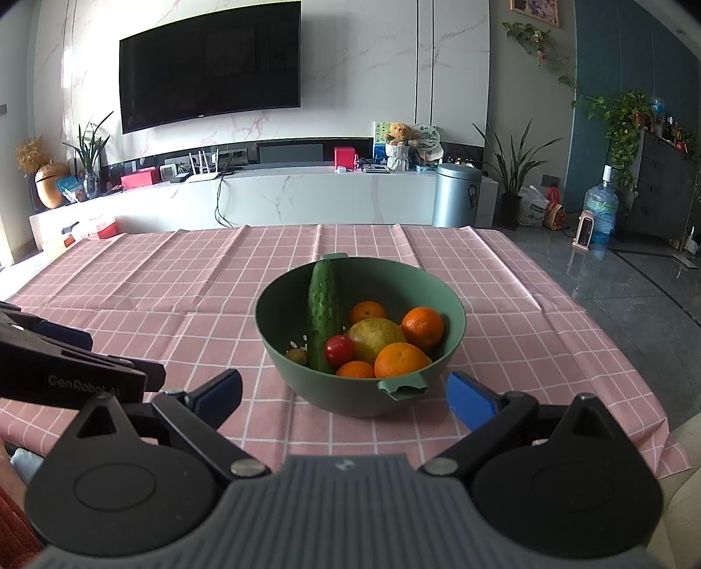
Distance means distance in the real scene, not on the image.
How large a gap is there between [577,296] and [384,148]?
1.370m

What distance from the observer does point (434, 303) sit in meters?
0.341

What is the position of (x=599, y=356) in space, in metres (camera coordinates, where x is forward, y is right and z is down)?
(0.336, 0.336, 0.081)

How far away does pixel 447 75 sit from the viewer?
5.332 feet

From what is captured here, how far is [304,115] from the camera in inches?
69.08

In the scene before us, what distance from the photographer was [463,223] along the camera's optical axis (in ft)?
5.341

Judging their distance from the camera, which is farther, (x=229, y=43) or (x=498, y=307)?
(x=229, y=43)

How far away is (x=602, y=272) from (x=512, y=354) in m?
1.692

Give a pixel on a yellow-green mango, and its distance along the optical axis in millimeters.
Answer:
[377,337], 291 millimeters

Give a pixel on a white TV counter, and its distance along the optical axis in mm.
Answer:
[307, 193], 1770 mm

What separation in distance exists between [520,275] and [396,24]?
5.982 feet

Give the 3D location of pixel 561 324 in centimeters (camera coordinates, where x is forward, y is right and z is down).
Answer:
(39.7, 30.8, 4.1)

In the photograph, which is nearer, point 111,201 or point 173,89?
point 173,89

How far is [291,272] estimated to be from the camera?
35.2 centimetres

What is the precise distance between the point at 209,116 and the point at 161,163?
51.2cm

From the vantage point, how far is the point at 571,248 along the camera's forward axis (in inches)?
67.47

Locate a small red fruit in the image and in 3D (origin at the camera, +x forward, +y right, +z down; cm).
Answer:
(338, 349), at (28.0, -0.7, 4.6)

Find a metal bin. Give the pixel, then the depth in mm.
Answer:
(456, 195), 1557 mm

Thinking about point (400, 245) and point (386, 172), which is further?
point (386, 172)

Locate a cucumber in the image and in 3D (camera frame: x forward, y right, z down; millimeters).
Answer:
(324, 307), at (322, -22, 11)

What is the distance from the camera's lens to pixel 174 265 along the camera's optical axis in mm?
547

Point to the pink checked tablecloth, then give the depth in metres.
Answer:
(175,298), 0.448 metres

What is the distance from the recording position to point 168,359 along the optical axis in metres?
0.339
